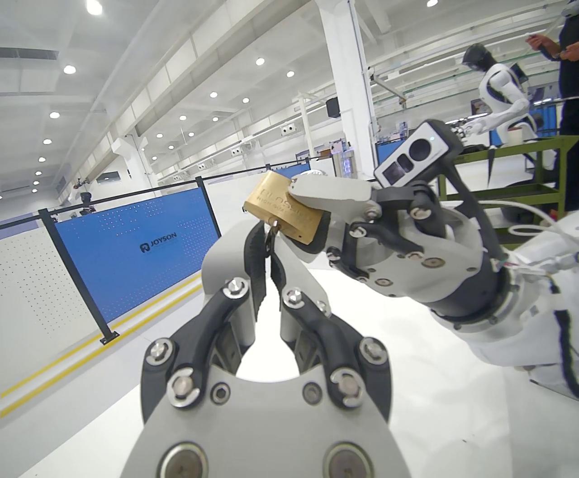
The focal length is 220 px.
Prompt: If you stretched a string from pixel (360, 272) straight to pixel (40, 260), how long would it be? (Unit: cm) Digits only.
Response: 223.4

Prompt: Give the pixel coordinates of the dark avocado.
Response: Not found.

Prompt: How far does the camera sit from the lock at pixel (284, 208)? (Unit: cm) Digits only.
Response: 12.7

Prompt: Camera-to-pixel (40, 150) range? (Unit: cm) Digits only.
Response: 557.4

